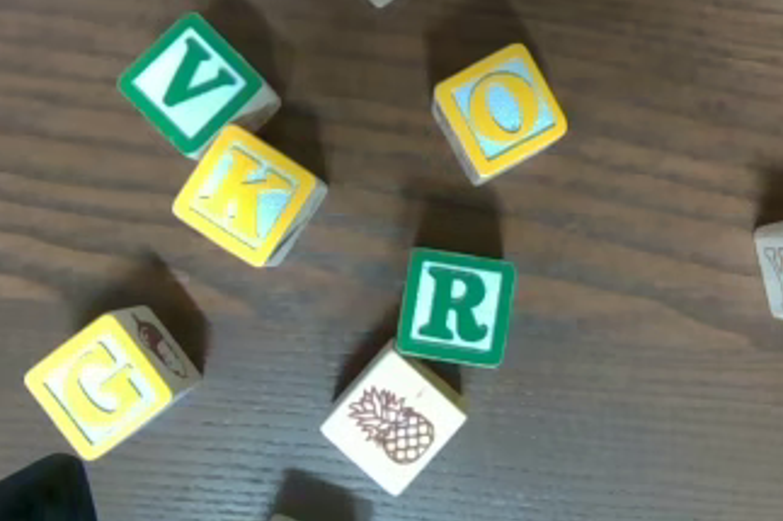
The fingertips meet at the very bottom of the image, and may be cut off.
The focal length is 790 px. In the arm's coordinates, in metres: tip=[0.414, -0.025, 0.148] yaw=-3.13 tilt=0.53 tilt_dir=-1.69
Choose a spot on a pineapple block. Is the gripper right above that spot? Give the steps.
Pineapple block: pixel (398, 415)
Spot straight below the gripper: (426, 375)
Offset right in the picture ≈ -0.007 m
Offset up in the picture ≈ -0.012 m
Picture right, in the arm's axes = (cos(yaw), sin(yaw)) = (cos(-3.13), sin(-3.13)) = (-1.000, -0.012)
Picture up, in the arm's axes = (-sin(yaw), cos(yaw)) = (0.012, -1.000)
Move = offset right × picture right + offset up × picture up = -0.007 × (-1.000, -0.012) + (-0.012) × (0.012, -1.000) = (0.007, 0.012) m
Goal = tip + move = (0.414, -0.025) + (0.007, 0.012) = (0.421, -0.013) m
Distance to move = √(0.007² + 0.012²) = 0.014 m
Lined up (within 0.02 m)? 0.014 < 0.02, so yes
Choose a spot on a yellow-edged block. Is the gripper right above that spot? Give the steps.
Yellow-edged block: pixel (253, 195)
Spot straight below the gripper: (426, 375)
Offset right in the picture ≈ -0.048 m
Offset up in the picture ≈ 0.050 m
Picture right, in the arm's axes = (cos(yaw), sin(yaw)) = (cos(-3.13), sin(-3.13)) = (-1.000, -0.012)
Picture up, in the arm's axes = (-sin(yaw), cos(yaw)) = (0.012, -1.000)
Move = offset right × picture right + offset up × picture up = -0.048 × (-1.000, -0.012) + 0.050 × (0.012, -1.000) = (0.049, -0.049) m
Goal = tip + move = (0.414, -0.025) + (0.049, -0.049) = (0.463, -0.074) m
Distance to move = √(0.049² + (-0.049)²) = 0.069 m
Lined up (within 0.02 m)? 0.069 ≥ 0.02, so no
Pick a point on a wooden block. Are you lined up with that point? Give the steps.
Wooden block: pixel (107, 381)
Spot straight below the gripper: (426, 375)
Offset right in the picture ≈ -0.087 m
Offset up in the picture ≈ -0.003 m
Picture right, in the arm's axes = (cos(yaw), sin(yaw)) = (cos(-3.13), sin(-3.13)) = (-1.000, -0.012)
Picture up, in the arm's axes = (-sin(yaw), cos(yaw)) = (0.012, -1.000)
Move = offset right × picture right + offset up × picture up = -0.087 × (-1.000, -0.012) + (-0.003) × (0.012, -1.000) = (0.087, 0.004) m
Goal = tip + move = (0.414, -0.025) + (0.087, 0.004) = (0.501, -0.021) m
Distance to move = √(0.087² + 0.004²) = 0.087 m
Lined up (within 0.02 m)? 0.087 ≥ 0.02, so no
